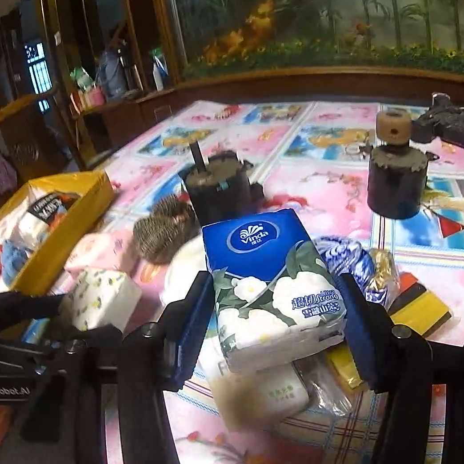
[request] The arm sets a ruler down so it separates the rectangular tissue pack @ (281, 310) from the pink tissue pack @ (113, 250). Which side of the ruler is the rectangular tissue pack @ (281, 310) on in the image, right or left?
[a] left
[b] right
[reply] b
[request] In a mirror-image copy of this photo, is the pink tissue pack @ (113, 250) to the right or left of the rectangular tissue pack @ (281, 310)?
[a] left
[b] right
[reply] b
[request] A robot ignoring depth compares the image sizes of the pink tissue pack @ (113, 250) and the rectangular tissue pack @ (281, 310). Would it overestimate or underestimate the true size of the rectangular tissue pack @ (281, 310) relative to the pink tissue pack @ (113, 250)?
[a] underestimate
[b] overestimate
[reply] b
